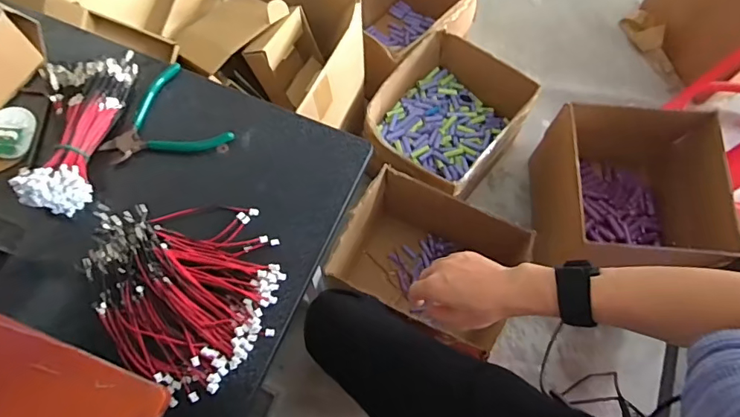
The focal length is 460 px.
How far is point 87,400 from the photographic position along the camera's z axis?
284mm

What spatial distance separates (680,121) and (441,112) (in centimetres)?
55.7

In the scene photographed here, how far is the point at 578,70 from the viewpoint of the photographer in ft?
5.00

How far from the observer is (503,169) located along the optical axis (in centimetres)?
133.6

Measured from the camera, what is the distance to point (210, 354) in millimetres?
393

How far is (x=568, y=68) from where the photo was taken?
1536 mm

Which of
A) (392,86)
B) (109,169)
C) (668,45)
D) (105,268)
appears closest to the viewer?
(105,268)

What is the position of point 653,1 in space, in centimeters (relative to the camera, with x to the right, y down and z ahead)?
(92.7, -67.9, 151.4)

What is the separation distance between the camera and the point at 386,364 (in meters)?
0.63

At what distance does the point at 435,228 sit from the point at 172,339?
2.868 feet

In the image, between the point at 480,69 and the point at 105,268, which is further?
the point at 480,69

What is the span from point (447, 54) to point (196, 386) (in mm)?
1103

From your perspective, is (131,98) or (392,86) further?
(392,86)

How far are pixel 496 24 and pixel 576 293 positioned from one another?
1.38 metres

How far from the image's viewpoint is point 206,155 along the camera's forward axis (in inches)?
18.86

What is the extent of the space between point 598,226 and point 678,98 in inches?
18.20

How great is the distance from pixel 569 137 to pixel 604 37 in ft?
2.54

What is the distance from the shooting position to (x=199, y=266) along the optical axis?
16.44 inches

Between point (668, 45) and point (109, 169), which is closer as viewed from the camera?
point (109, 169)

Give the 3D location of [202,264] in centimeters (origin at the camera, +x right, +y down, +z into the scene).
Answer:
(-15.1, 5.1, 41.9)

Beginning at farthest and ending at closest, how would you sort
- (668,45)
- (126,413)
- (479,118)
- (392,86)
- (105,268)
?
(668,45)
(479,118)
(392,86)
(105,268)
(126,413)

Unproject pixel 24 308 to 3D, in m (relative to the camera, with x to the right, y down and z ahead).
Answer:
(-0.338, 0.098, 0.451)

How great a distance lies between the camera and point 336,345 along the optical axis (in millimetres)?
703
